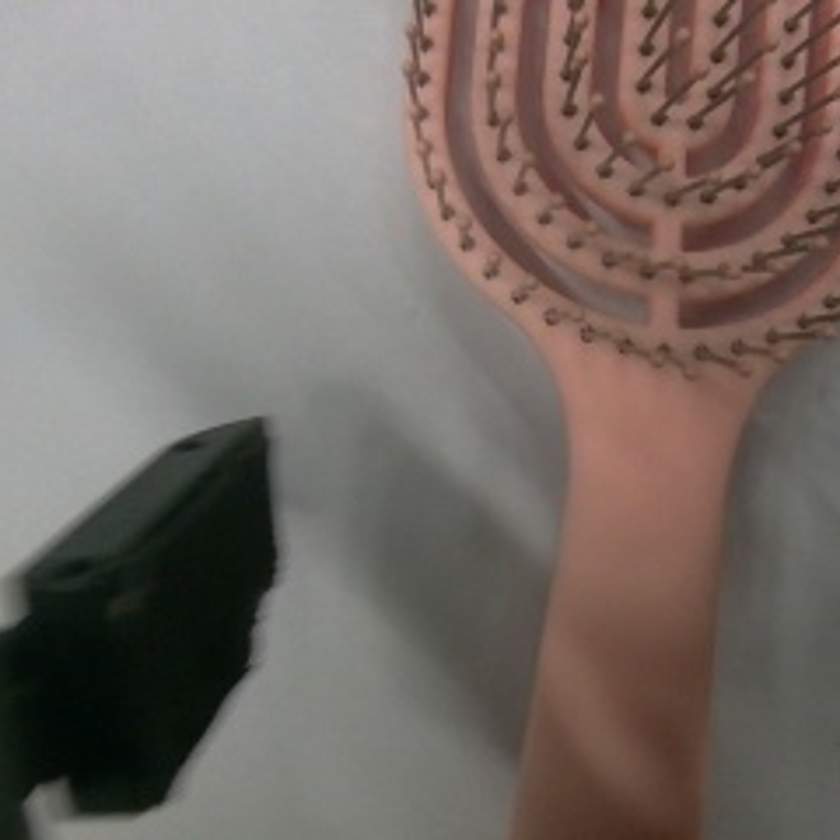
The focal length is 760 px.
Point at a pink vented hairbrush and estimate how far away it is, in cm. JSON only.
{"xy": [691, 194], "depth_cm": 9.6}
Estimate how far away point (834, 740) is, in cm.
12.0
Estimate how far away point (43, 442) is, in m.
0.11
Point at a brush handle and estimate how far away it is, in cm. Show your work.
Pixel: (624, 691)
Opposite edges: (550, 595), (717, 611)
Span in the image = sqrt((717 - 550)**2 + (611 - 595)**2) = 168 px
Physical span ~ 2.1 cm
Depth = focal length * physical span / span in the image = 760 * 2.1 / 168 = 9.5 cm
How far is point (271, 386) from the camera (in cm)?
11.3
